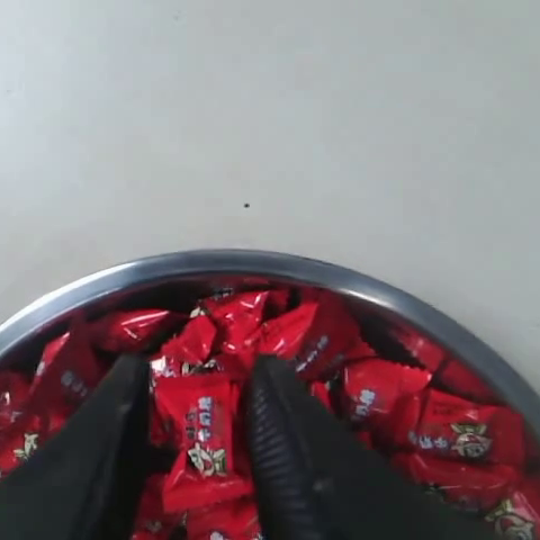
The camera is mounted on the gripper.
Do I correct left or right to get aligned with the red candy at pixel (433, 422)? right
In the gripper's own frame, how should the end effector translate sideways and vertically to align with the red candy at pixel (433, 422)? right 0.075m / down 0.043m
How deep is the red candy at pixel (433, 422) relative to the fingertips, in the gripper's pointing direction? about 0.046m
